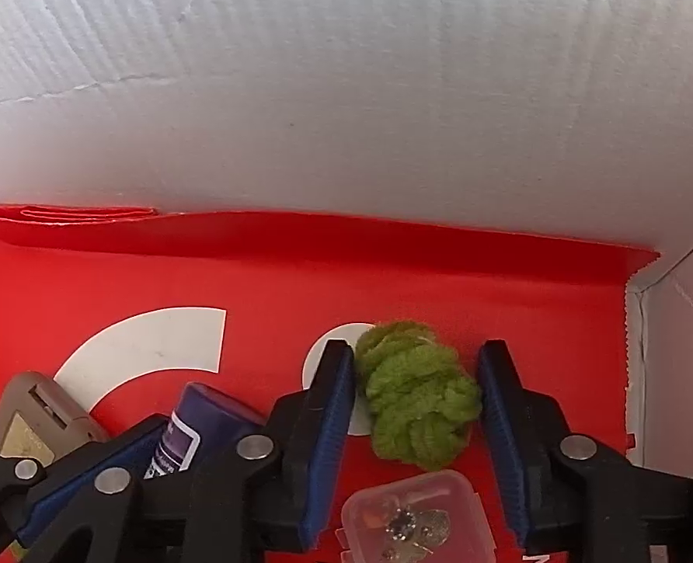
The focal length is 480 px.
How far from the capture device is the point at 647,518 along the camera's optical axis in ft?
0.194

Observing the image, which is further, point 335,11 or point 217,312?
point 217,312

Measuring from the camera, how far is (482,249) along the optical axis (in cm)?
11.7

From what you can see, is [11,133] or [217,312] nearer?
[11,133]

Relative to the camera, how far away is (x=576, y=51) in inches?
2.22

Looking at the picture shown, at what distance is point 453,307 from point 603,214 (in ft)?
0.164

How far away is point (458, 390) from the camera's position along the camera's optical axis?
9.9 centimetres

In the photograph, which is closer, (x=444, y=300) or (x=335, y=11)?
(x=335, y=11)

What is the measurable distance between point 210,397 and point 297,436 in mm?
38

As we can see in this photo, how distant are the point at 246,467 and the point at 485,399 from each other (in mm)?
54

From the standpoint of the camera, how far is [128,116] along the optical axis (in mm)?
92

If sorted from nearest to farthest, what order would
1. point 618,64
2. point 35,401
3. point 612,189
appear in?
point 618,64 → point 612,189 → point 35,401

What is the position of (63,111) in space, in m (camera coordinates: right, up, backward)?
(-0.067, 0.037, -0.092)

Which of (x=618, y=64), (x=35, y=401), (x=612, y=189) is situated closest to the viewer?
(x=618, y=64)

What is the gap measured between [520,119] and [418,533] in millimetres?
98

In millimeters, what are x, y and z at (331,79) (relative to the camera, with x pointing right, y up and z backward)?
(-3, 33, -75)

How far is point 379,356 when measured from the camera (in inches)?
4.27

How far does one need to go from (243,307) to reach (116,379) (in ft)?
0.170

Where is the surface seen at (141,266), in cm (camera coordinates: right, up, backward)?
(-6.9, 0.4, -15.1)

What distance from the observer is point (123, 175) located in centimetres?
11.4

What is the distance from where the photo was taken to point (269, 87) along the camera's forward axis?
7.9cm

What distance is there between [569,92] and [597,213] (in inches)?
1.52

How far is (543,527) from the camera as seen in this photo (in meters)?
0.064
